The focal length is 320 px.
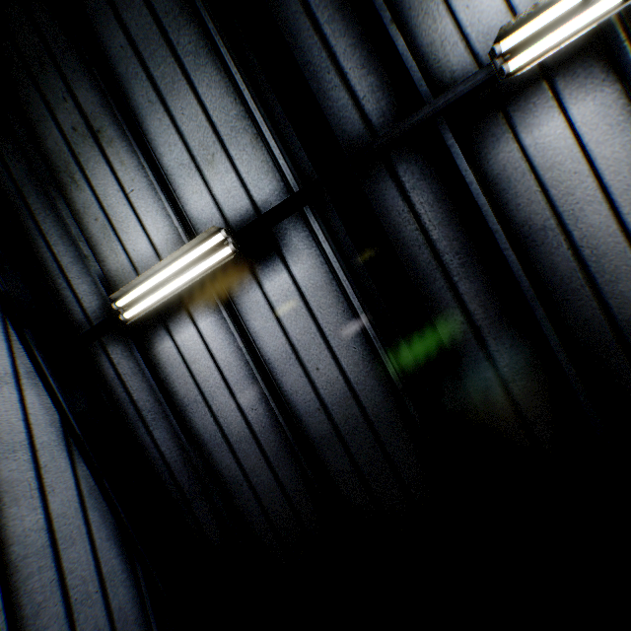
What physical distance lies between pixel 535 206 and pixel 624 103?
102cm

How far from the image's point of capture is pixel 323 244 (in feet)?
11.4

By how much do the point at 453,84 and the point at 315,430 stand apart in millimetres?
3883

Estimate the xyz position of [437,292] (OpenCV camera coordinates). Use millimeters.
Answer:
(1260, -240, 3264)

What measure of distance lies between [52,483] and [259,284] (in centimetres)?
327

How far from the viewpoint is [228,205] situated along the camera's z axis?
3678mm

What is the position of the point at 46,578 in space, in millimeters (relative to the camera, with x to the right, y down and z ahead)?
(-2728, 2668, 3203)

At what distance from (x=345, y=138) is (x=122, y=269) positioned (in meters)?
3.23

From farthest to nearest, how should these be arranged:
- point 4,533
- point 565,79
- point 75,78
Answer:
point 75,78 > point 4,533 > point 565,79

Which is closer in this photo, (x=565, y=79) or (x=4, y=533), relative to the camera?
(x=565, y=79)

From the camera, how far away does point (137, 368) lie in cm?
432

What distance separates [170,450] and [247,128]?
423cm

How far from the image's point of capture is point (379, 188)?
3.26m

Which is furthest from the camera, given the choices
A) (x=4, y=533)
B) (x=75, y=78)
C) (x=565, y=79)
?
(x=75, y=78)

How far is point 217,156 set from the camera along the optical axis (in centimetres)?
363

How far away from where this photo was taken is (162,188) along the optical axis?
12.2 feet

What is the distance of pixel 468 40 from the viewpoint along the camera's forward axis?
114 inches

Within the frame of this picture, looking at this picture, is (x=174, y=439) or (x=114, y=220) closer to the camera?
(x=114, y=220)

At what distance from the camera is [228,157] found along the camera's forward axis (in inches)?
142

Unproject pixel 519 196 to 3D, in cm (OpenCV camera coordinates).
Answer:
(192, -112, 297)

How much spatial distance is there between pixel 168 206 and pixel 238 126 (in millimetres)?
1224

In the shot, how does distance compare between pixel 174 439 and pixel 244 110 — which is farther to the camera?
pixel 174 439

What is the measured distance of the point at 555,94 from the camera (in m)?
2.80
